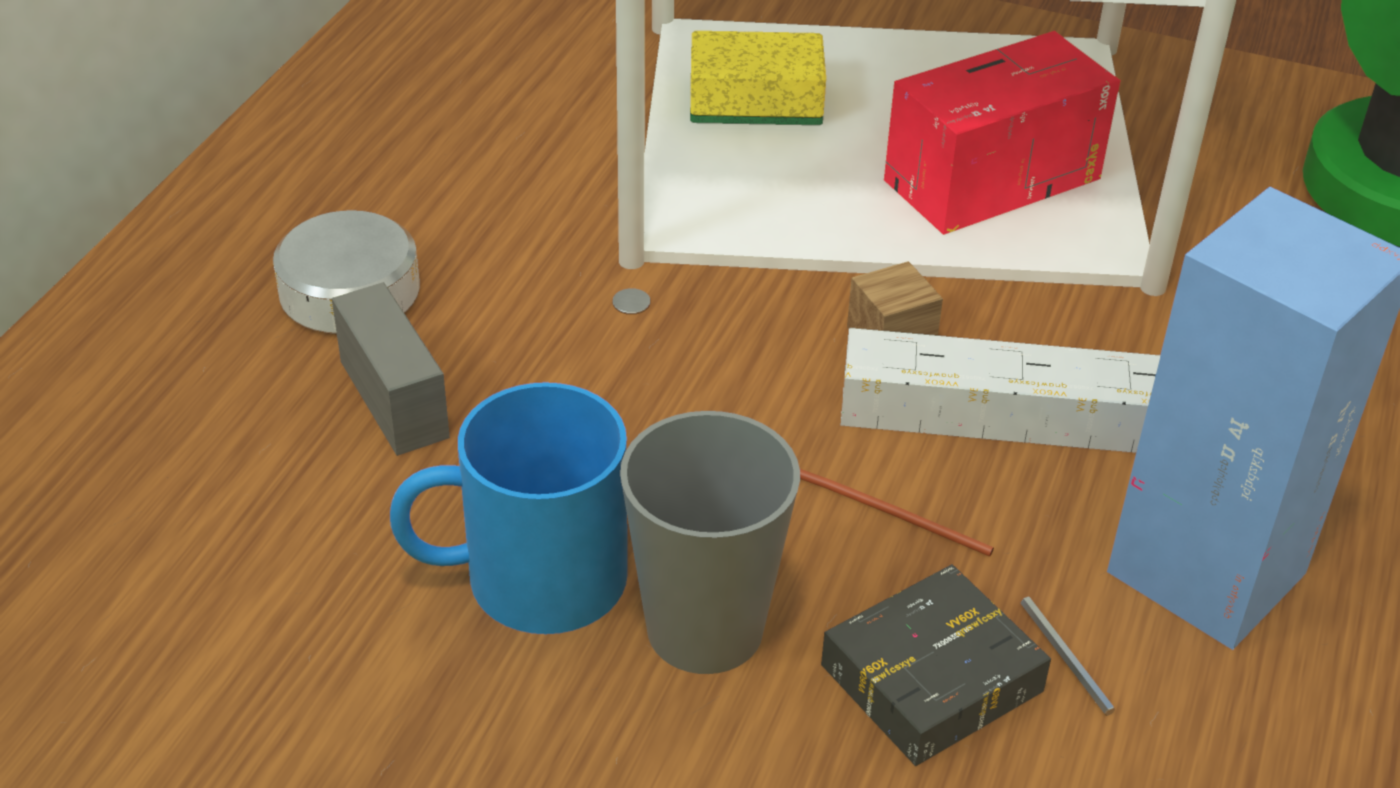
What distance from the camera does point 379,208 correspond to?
120.8cm

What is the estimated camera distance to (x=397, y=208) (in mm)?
1208

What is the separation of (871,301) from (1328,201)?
34.2 cm

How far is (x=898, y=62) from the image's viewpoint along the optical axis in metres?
1.33

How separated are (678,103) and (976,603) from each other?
1.628 ft

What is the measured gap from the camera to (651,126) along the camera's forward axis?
126.8 cm

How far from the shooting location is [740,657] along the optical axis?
926mm

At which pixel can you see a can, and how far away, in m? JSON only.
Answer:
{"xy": [342, 264], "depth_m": 1.108}

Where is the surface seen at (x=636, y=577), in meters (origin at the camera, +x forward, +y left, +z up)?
(0.975, 0.033, -0.096)

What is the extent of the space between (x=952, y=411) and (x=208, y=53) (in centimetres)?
64.8

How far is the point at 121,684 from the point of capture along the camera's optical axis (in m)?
0.92

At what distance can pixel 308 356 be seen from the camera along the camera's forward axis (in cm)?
109.9

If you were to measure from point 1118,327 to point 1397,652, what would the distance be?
273 millimetres

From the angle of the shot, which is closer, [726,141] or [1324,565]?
[1324,565]

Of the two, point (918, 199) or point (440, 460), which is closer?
point (440, 460)

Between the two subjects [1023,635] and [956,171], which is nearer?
[1023,635]

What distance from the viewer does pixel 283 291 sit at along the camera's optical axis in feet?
3.64

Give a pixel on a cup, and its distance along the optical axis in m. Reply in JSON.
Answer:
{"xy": [708, 571], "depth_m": 0.863}

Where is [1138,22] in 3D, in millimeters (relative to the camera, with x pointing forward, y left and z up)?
(2817, -664, 562)
